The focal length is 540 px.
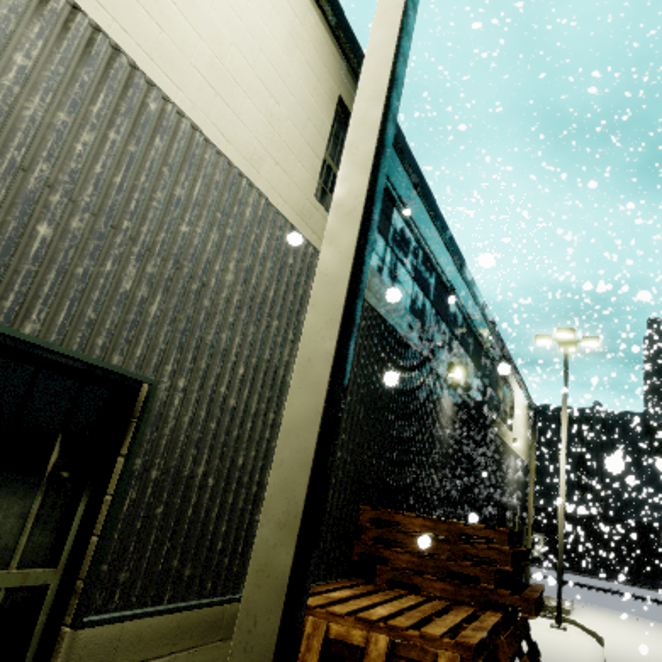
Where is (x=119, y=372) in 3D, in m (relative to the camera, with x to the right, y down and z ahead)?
(-1.37, 0.25, 3.83)

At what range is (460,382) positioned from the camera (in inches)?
489

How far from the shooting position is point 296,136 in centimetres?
565

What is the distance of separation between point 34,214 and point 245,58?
2536mm

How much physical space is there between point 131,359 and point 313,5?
14.4ft

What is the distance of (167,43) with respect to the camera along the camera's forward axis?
401 centimetres

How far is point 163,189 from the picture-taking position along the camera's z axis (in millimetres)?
4105

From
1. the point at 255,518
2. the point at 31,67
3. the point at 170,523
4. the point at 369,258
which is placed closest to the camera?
the point at 369,258

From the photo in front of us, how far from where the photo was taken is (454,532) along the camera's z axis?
690 cm

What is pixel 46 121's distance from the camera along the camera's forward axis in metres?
3.28

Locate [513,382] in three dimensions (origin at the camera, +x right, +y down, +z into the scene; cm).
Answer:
(676, 184, 1959)

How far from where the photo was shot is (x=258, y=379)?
17.5 ft

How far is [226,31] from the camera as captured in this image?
15.0 ft

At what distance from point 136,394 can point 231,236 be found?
154 cm

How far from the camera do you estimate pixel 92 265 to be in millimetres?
3642

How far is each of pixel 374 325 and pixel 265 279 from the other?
2758 millimetres

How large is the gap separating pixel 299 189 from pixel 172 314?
220 cm

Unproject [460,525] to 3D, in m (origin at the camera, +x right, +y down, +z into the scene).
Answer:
(1.65, 2.38, 6.89)

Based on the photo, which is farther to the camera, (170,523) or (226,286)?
(226,286)

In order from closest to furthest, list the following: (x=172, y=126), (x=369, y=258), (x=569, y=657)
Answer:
(x=369, y=258) → (x=172, y=126) → (x=569, y=657)

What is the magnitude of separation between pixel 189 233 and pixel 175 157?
1.93 feet

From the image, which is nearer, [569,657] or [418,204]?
[418,204]

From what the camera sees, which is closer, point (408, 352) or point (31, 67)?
point (31, 67)
